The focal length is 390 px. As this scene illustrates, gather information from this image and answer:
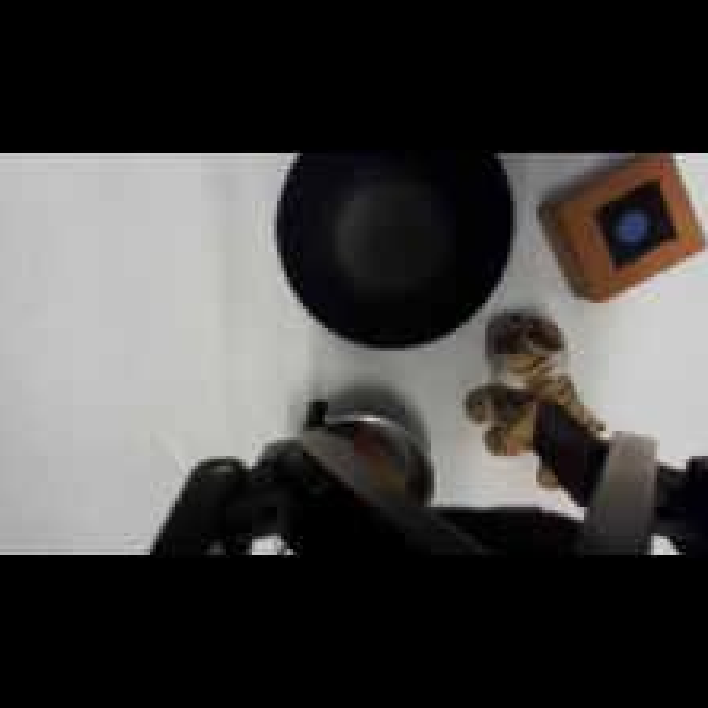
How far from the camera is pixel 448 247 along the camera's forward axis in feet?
1.125

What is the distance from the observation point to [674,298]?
1.138ft

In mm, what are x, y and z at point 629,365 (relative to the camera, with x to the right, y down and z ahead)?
(261, 11, 363)

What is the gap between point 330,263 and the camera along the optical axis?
34.5 cm

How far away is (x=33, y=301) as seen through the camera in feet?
1.249

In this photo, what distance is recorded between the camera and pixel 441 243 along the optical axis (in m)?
0.344

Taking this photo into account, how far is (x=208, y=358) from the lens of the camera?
0.385 metres

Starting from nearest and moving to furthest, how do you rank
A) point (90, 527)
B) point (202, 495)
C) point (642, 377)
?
1. point (202, 495)
2. point (642, 377)
3. point (90, 527)

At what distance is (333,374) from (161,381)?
0.177 meters

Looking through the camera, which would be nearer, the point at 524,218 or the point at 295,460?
the point at 295,460

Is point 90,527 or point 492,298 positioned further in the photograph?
point 90,527

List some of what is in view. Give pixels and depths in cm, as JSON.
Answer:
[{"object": "black bowl", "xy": [397, 247], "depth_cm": 34.7}, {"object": "silver pan", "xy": [377, 435], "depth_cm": 37.5}, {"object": "wooden block", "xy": [623, 228], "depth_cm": 30.3}]

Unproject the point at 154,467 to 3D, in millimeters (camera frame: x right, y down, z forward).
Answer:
(-216, 123, 418)

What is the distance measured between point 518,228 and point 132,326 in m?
0.375

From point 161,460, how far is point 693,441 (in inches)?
21.46

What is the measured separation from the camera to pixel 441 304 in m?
0.331

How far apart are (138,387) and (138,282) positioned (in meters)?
0.108

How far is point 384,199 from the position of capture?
13.34 inches
